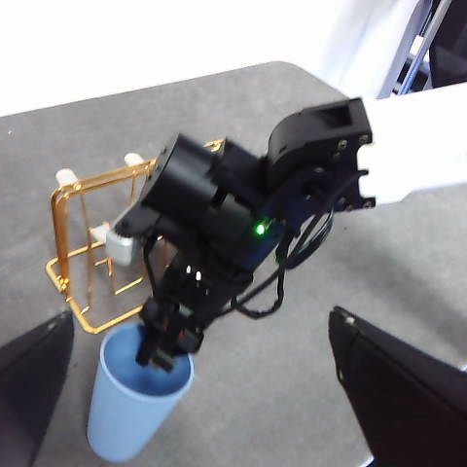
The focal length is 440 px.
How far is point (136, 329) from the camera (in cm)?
40.2
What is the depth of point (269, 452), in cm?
45.2
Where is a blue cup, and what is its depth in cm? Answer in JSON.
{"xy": [134, 396], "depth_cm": 33.3}
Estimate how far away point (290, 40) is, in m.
1.122
